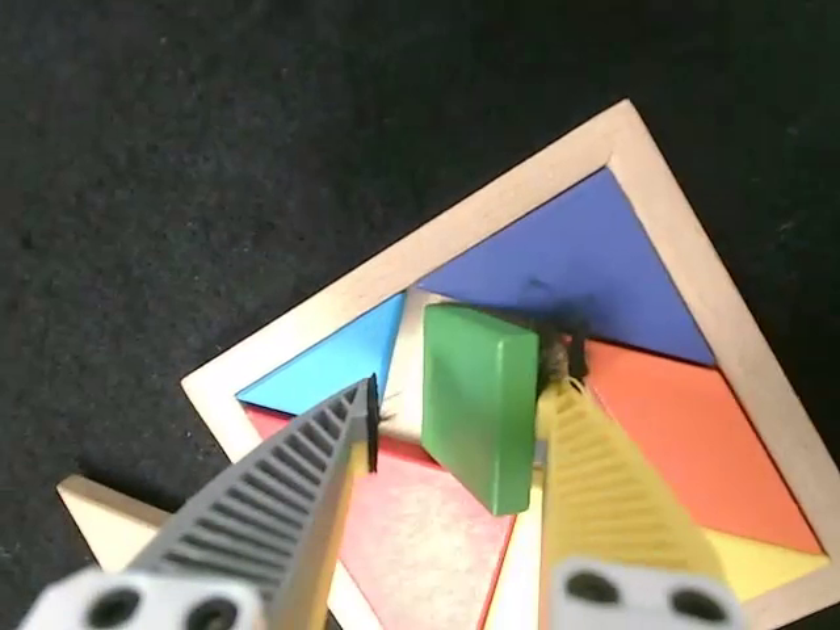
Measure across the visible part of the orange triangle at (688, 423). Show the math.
Physical size ≈ 5.8 cm
Edge pixels: (629, 349), (788, 547)
Size in the image = √((788 − 629)² + (547 − 349)²) = 254 px
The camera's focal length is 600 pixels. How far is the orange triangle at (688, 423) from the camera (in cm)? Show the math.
Depth = focal length × physical size / size in the image = 600 × 5.8 / 254 = 13.7 cm
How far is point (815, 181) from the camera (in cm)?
12.3
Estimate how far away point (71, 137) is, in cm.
14.4
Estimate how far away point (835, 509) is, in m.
0.133
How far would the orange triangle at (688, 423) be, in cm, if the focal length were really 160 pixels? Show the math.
Depth = focal length × physical size / size in the image = 160 × 5.8 / 254 = 3.7 cm
